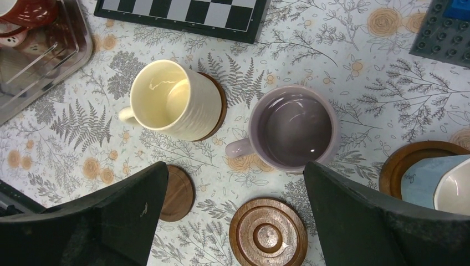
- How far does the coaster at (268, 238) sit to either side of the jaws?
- Right by 44 mm
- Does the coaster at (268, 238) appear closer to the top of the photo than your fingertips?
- No
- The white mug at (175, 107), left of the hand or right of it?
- Left
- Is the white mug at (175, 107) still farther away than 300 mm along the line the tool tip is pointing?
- No
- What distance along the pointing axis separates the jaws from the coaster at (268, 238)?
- ~22 mm
